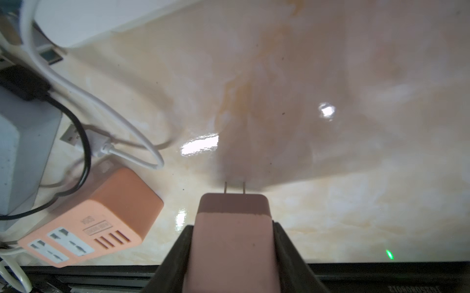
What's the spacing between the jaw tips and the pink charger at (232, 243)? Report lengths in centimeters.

1.8

